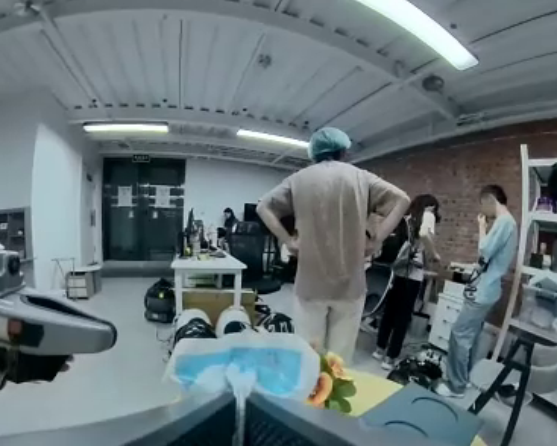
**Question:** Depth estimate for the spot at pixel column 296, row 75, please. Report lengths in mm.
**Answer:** 2683 mm

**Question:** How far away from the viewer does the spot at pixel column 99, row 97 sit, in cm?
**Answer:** 261.5 cm

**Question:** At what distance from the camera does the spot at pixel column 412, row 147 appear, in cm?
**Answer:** 344.3 cm

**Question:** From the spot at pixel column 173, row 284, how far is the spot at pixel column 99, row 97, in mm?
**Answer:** 2881 mm

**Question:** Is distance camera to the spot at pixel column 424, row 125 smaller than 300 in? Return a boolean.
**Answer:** true

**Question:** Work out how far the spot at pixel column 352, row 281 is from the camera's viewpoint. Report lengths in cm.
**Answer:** 109.8 cm

